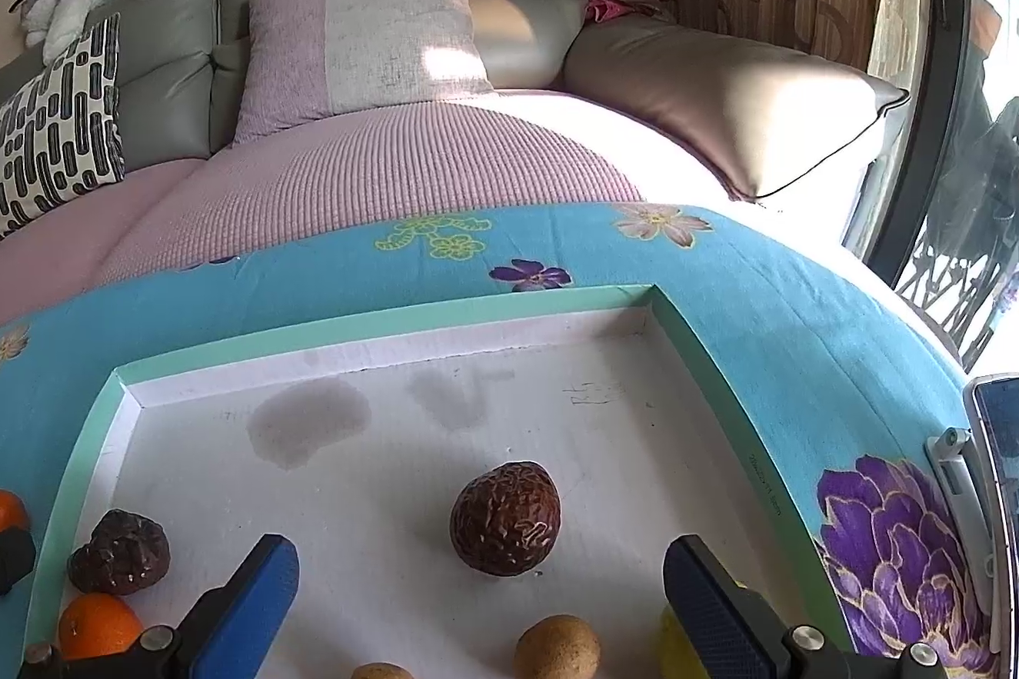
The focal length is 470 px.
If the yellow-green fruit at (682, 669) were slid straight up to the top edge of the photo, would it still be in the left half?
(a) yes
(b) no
(b) no
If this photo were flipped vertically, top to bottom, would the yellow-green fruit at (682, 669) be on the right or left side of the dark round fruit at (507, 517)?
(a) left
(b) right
(b) right
